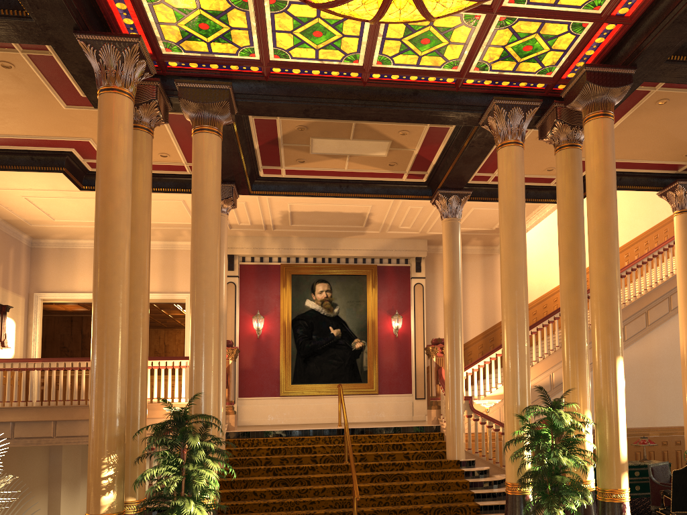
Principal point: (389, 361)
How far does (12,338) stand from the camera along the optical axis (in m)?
13.7

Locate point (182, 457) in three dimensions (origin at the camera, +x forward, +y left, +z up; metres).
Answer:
(6.22, 2.19, -1.03)

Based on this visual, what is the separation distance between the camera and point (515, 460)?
7405mm

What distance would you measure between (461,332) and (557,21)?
536 cm

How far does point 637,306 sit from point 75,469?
1544 cm

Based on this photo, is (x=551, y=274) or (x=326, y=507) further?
(x=551, y=274)

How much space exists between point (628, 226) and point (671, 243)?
437cm

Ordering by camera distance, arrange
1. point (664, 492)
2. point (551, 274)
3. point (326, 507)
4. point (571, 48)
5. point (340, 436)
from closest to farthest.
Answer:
point (571, 48), point (664, 492), point (326, 507), point (340, 436), point (551, 274)

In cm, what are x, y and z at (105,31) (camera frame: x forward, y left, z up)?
(645, 319, 364)

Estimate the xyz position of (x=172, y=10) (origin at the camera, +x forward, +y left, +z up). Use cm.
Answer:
(619, 236, 373)

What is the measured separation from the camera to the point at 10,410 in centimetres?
1072

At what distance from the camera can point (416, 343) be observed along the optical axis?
1550 cm

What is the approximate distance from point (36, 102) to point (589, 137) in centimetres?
738

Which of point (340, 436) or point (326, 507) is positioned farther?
point (340, 436)

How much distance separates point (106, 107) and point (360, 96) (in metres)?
3.12

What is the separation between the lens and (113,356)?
601 cm

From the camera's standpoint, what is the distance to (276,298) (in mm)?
15165

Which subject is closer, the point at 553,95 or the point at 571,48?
the point at 571,48

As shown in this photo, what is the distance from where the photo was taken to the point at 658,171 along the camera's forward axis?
1090 centimetres

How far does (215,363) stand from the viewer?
7.02 meters

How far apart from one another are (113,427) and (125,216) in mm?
2222

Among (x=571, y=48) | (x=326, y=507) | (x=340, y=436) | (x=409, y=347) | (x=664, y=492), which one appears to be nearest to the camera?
(x=571, y=48)

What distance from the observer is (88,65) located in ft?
21.8
